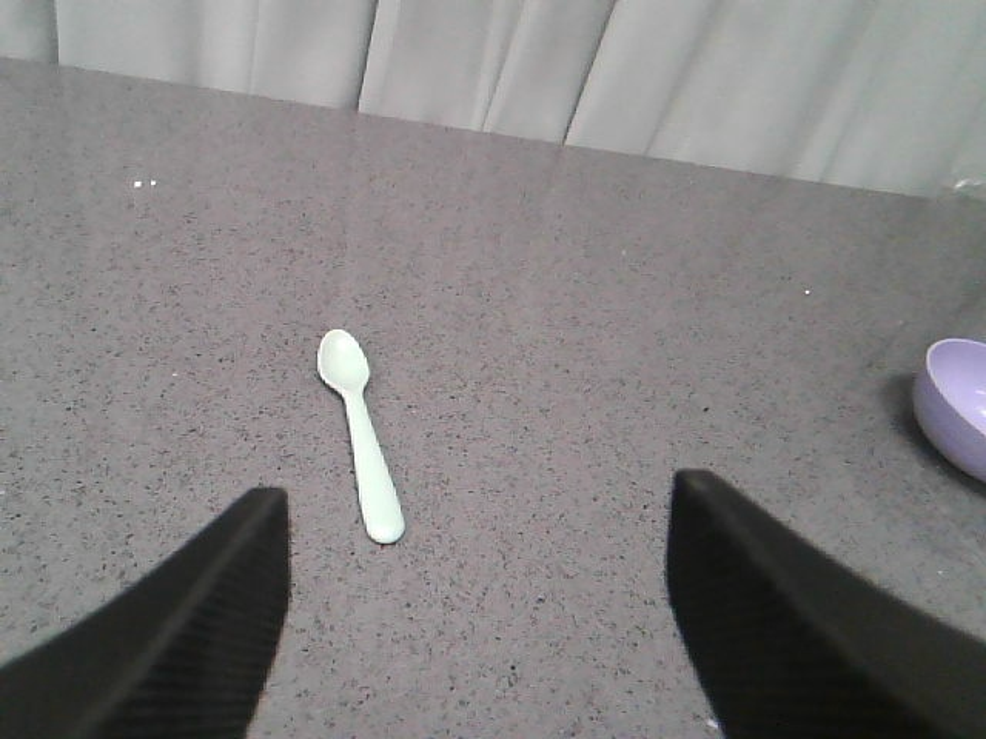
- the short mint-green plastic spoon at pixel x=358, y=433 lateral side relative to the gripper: left
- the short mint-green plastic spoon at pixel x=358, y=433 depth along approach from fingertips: 30.7 cm
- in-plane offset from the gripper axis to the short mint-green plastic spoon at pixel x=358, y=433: 6.5 cm left; 15.2 cm down
